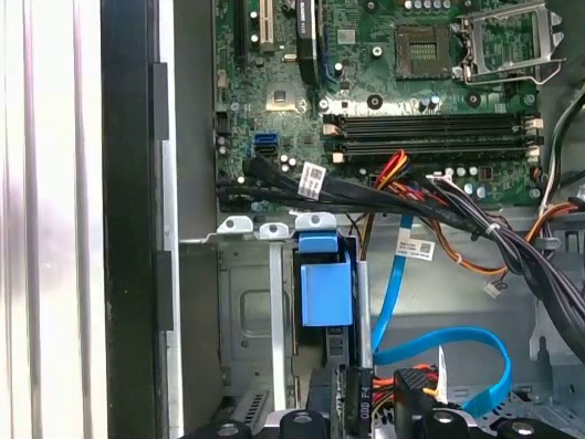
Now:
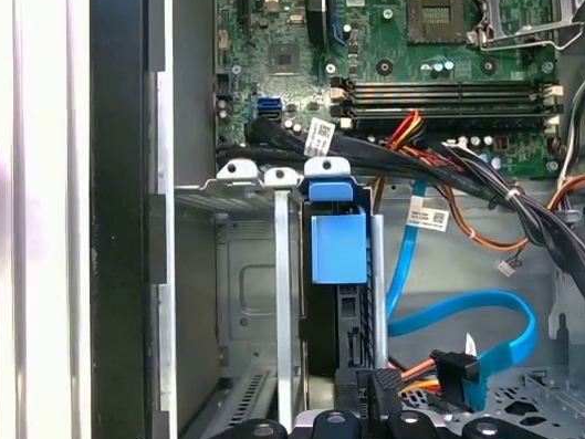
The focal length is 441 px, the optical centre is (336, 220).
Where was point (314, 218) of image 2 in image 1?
[303, 267]
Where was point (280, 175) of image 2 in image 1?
[273, 229]
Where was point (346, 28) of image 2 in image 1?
[338, 66]
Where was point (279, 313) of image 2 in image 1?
[274, 352]
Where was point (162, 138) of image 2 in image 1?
[167, 200]
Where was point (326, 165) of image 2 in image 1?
[315, 219]
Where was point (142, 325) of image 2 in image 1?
[152, 369]
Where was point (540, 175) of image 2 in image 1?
[523, 202]
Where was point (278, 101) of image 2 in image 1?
[274, 136]
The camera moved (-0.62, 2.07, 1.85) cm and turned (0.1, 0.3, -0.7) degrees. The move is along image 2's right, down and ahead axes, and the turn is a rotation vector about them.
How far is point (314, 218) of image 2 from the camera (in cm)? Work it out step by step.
Match in image 1: (303, 267)
Lens distortion: small
Without the rotation = (303, 267) rotated by (-0.1, -0.3, 0.7) degrees = (300, 267)
Shift in y = 267 - 218 = 49 px
Pixels from centre = 267 - 220 = 47 px
Depth = (focal length * move down - pixels from centre * move ahead) / shift = (441 * 2.07 - 47 * 1.85) / 49 = (912.87 - 86.95) / 49 = 825.92 / 49 = 16.9 cm
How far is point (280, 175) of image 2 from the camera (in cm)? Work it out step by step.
Match in image 1: (273, 229)
Lens distortion: small
Without the rotation = (273, 229) rotated by (-0.1, -0.3, 0.7) degrees = (271, 229)
Shift in y = 229 - 175 = 54 px
Pixels from centre = 229 - 220 = 9 px
Depth = (focal length * move down - pixels from centre * move ahead) / shift = (441 * 2.07 - 9 * 1.85) / 54 = (912.87 - 16.65) / 54 = 896.22 / 54 = 16.6 cm
